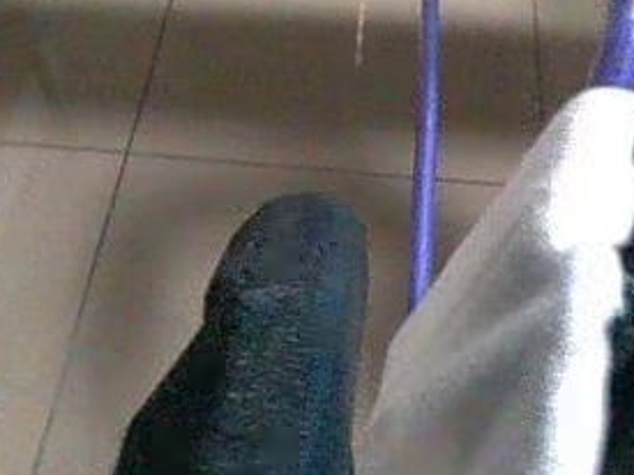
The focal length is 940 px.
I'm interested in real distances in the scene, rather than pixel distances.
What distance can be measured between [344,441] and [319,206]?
25mm

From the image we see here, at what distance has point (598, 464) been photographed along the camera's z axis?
0.227ft

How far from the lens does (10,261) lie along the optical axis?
112.4 cm

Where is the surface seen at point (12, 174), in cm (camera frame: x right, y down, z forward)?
(-37.7, -8.1, 119.2)

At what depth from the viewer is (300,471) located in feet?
0.204

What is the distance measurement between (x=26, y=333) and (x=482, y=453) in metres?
1.059

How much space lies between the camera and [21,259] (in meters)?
1.126

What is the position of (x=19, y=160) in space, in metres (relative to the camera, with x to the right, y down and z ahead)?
(-0.373, -0.099, 1.206)

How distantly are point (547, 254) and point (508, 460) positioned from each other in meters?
0.017

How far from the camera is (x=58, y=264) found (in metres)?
1.125

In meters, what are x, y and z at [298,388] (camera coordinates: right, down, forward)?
(-0.001, 0.011, 0.067)

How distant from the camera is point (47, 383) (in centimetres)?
104.4

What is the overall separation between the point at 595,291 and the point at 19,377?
1.044 meters

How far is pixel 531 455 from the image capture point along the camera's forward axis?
7.1 centimetres

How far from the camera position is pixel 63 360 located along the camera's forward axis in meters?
1.059

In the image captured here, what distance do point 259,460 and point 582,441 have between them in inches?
0.97

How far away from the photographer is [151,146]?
1222 millimetres

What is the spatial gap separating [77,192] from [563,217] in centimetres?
114.5
